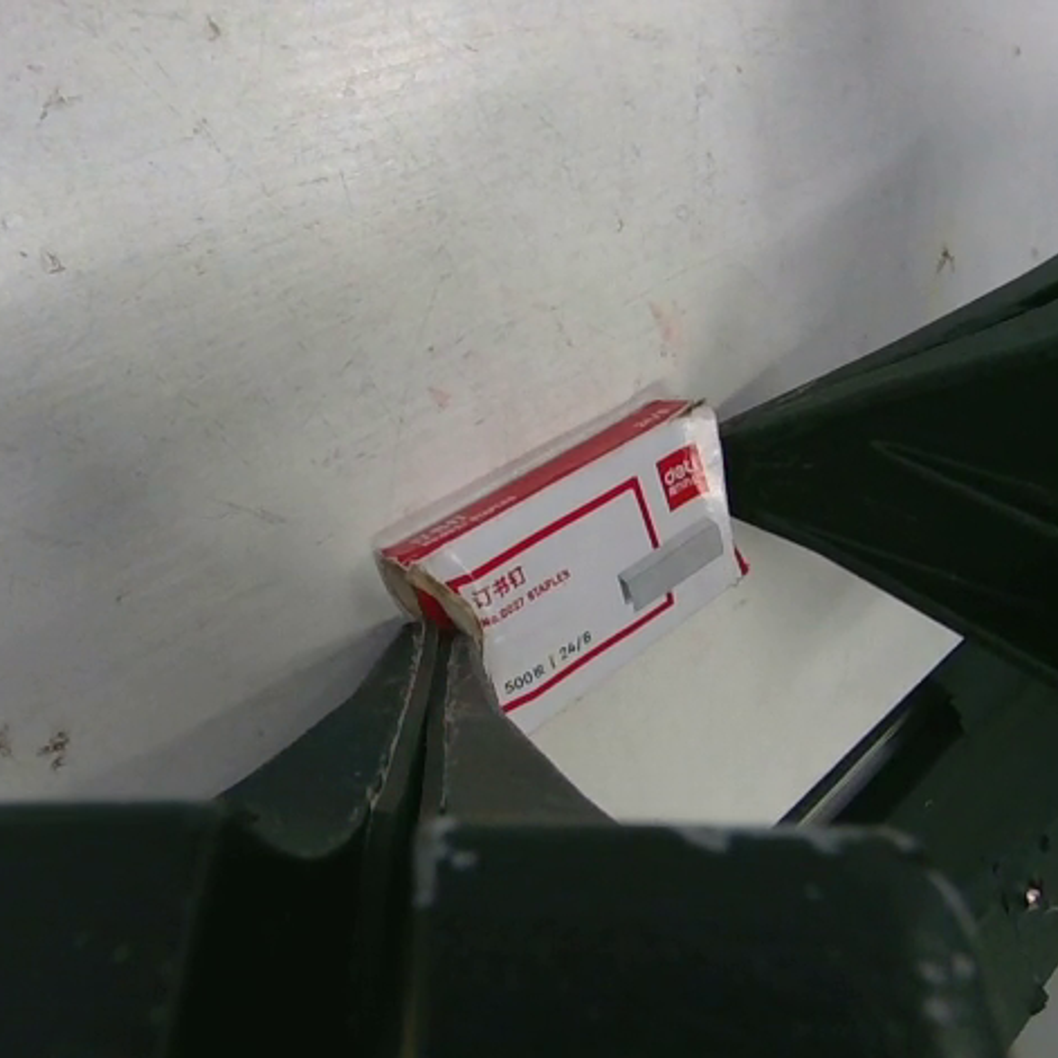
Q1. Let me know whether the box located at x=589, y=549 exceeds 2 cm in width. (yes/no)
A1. Yes

